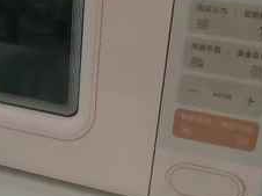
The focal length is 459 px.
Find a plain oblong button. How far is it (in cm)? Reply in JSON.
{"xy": [205, 184], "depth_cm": 34.1}
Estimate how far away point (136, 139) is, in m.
0.346
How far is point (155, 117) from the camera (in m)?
0.334
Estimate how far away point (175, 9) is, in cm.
30.2
